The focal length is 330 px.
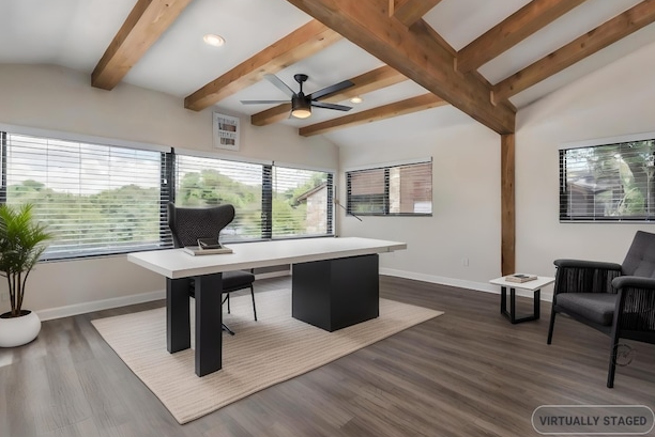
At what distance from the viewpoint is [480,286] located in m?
4.42

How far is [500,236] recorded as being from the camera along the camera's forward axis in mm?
4262

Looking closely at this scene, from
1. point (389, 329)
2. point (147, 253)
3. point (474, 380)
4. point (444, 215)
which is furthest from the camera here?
point (444, 215)

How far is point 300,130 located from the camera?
219 inches

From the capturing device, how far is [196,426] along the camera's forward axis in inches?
64.2

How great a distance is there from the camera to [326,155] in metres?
6.03

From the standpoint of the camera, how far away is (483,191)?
441 cm

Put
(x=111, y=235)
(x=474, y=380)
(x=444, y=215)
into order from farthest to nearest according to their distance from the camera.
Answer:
(x=444, y=215) > (x=111, y=235) > (x=474, y=380)

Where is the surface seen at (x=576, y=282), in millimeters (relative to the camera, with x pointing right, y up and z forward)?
(1993, -514, 2665)

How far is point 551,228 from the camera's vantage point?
3870mm

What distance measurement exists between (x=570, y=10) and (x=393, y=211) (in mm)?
3377

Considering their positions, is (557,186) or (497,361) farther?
(557,186)

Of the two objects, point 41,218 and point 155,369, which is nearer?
point 155,369

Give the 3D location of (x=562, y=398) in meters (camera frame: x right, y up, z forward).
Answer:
(1.35, -1.03, 1.91)

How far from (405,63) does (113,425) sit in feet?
9.45

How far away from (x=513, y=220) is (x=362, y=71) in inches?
102

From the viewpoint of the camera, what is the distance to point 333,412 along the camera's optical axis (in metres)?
1.76

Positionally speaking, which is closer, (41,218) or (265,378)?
(265,378)

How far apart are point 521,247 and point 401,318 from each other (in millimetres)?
1985

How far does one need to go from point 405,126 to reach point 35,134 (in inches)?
174

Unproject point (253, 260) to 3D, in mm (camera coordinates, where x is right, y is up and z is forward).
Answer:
(-495, -276, 2176)

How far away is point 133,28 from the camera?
92.2 inches

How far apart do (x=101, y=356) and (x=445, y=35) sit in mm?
3748
